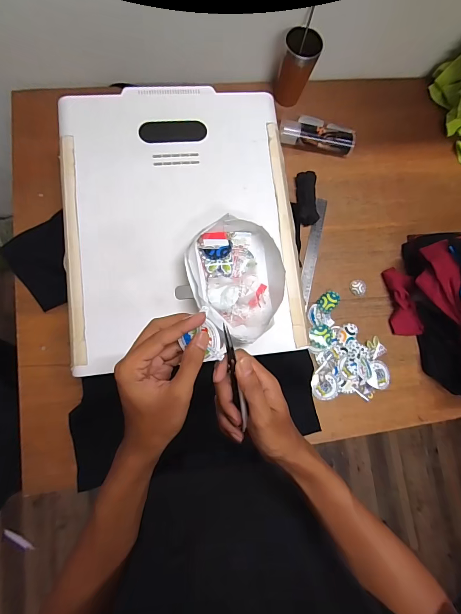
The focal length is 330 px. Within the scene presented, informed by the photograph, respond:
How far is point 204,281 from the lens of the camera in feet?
1.81

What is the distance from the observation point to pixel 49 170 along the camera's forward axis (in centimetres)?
74.0

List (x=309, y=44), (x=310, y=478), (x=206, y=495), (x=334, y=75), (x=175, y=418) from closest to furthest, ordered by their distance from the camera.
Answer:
(x=175, y=418)
(x=310, y=478)
(x=206, y=495)
(x=309, y=44)
(x=334, y=75)

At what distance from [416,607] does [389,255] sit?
669 millimetres

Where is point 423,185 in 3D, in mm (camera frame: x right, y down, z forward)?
(507, -320, 852)

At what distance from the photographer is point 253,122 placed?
2.024 feet

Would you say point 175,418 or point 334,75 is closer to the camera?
point 175,418

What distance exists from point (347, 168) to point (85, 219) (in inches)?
25.41

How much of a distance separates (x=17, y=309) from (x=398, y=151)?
1.00m

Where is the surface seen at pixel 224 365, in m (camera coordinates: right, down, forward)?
(-0.007, 0.064, 0.353)

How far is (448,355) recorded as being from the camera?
2.279 ft

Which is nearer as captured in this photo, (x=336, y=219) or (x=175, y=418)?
(x=175, y=418)

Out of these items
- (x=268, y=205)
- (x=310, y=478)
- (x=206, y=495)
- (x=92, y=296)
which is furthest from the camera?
(x=268, y=205)

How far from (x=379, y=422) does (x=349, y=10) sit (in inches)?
42.99

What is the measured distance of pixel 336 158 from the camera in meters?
0.84

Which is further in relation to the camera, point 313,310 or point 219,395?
point 313,310

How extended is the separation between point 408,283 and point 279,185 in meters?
0.38

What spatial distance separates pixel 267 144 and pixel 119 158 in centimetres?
27.4

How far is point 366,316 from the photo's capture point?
0.76 metres

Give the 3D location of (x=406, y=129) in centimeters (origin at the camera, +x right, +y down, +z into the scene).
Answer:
(47.4, -48.0, 87.8)

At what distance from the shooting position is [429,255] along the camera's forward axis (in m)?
0.69

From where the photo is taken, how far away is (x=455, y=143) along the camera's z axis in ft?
2.83

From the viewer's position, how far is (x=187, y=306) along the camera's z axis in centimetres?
55.3
